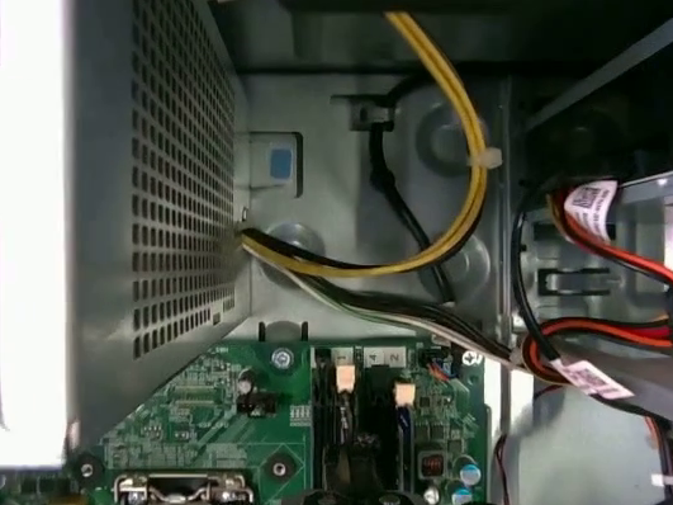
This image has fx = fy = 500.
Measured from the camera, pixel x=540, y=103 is 0.205 m away.
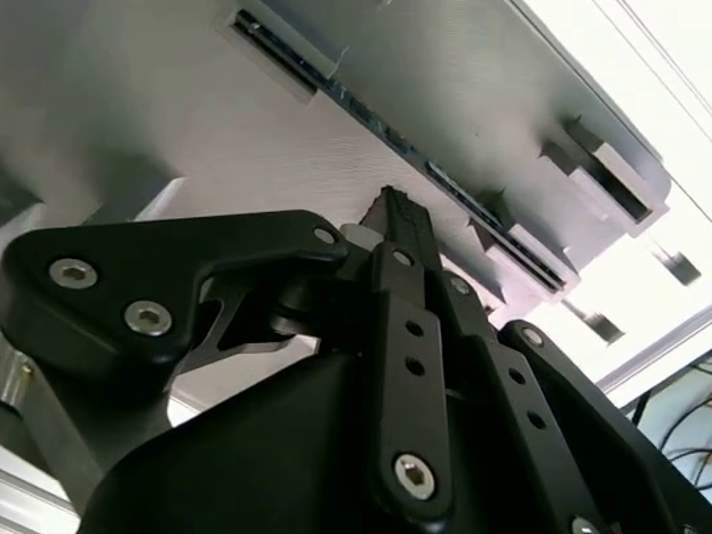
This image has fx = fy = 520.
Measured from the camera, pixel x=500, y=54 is 0.166 m away.
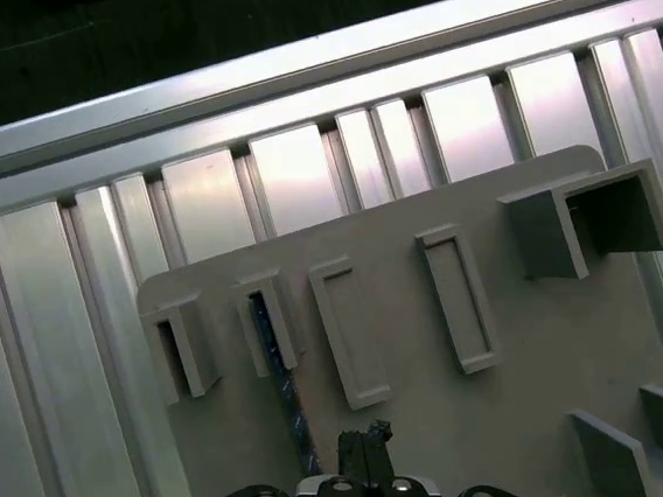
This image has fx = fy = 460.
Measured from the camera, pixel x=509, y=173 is 0.199 m away.
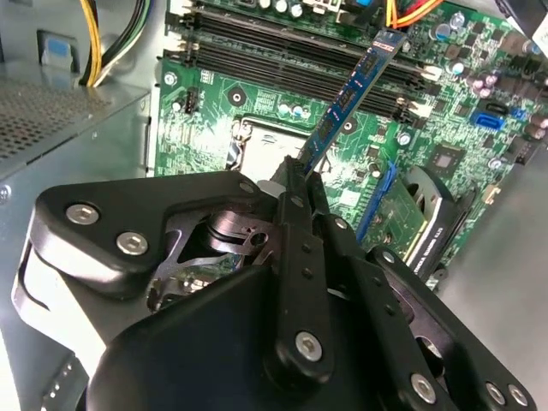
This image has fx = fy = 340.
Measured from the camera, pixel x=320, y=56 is 0.200 m away.
